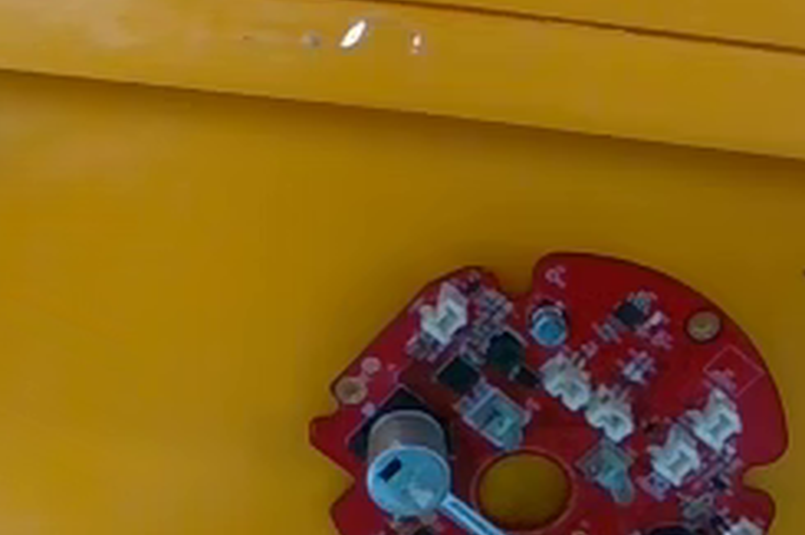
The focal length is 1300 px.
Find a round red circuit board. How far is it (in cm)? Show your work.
Position in the image: (484, 369)
Edge pixels: (328, 415), (744, 474)
Span in pixels = √((744 − 328)² + (474 − 415)²) = 420 px
True span ≈ 8.5 cm
Distance from the camera = focal length × true span ÷ span in pixels = 1300 × 8.5 ÷ 420 = 26.3 cm
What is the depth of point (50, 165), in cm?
25.1
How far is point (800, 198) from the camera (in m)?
0.257
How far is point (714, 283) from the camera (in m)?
0.262
